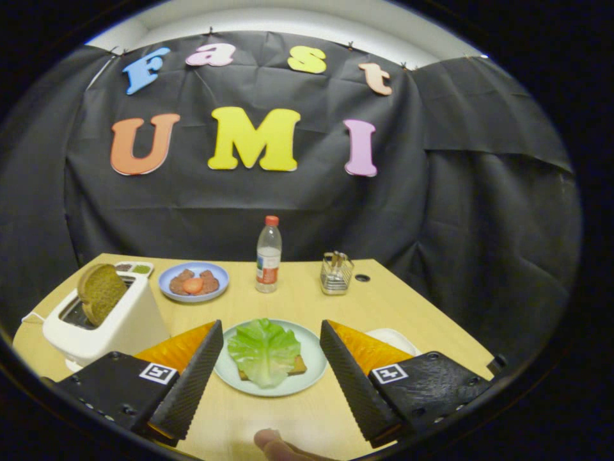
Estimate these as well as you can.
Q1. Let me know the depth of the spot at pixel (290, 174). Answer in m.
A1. Looking through the camera, the spot at pixel (290, 174) is about 0.804m away.

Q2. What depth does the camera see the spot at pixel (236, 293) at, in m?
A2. From the lens, the spot at pixel (236, 293) is about 0.491m away.

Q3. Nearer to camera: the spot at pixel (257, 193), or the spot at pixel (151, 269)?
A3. Between the spot at pixel (151, 269) and the spot at pixel (257, 193), the nearer to the camera turns out to be the spot at pixel (151, 269).

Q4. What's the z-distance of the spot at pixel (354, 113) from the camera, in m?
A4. From the viewpoint of this photo, the spot at pixel (354, 113) is 0.803m away.

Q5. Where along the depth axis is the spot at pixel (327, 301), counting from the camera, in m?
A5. In camera coordinates, the spot at pixel (327, 301) has a depth of 0.512m.

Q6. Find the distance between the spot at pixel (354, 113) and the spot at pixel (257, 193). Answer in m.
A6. The spot at pixel (257, 193) lies at a distance from the spot at pixel (354, 113) of about 0.640m.

